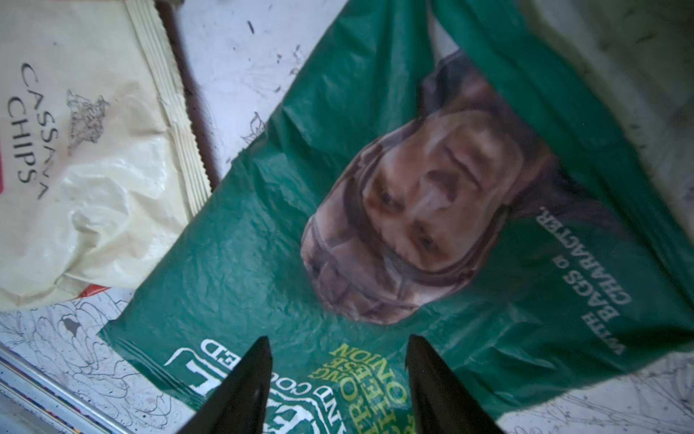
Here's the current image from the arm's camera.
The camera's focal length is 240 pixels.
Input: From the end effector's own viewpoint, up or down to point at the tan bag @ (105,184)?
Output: Up
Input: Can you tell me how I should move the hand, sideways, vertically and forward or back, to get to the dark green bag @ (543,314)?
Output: 89 mm right, 2 mm up, 16 mm forward
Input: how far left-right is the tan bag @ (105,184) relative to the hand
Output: 121 mm left
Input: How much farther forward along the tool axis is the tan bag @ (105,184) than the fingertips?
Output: 53 mm
